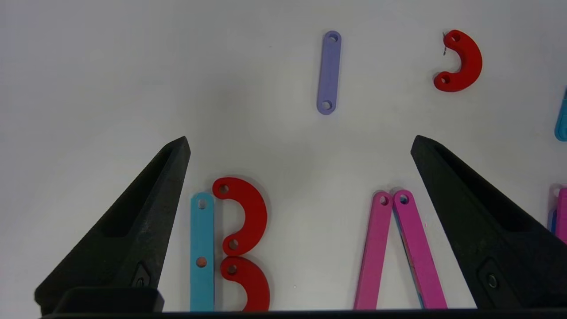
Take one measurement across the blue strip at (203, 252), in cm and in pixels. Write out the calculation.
Physical span ~ 2.0 cm
Opposite edges: (190, 252), (213, 252)
Span in the image = 213 - 190 = 23 px
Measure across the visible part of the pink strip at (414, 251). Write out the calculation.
Physical span ~ 2.2 cm
Opposite edges: (406, 254), (429, 247)
Span in the image = sqrt((429 - 406)**2 + (254 - 247)**2) = 24 px
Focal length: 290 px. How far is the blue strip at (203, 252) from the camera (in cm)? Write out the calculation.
Depth = focal length * physical span / span in the image = 290 * 2.0 / 23 = 25.2 cm
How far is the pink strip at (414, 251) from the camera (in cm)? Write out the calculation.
Depth = focal length * physical span / span in the image = 290 * 2.2 / 24 = 26.6 cm
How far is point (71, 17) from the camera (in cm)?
28.3
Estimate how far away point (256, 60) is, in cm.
29.0
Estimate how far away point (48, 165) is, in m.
0.261
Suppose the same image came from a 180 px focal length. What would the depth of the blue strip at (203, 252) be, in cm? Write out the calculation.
Depth = focal length * physical span / span in the image = 180 * 2.0 / 23 = 15.7 cm
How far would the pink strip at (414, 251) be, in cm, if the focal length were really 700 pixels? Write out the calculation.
Depth = focal length * physical span / span in the image = 700 * 2.2 / 24 = 64.2 cm
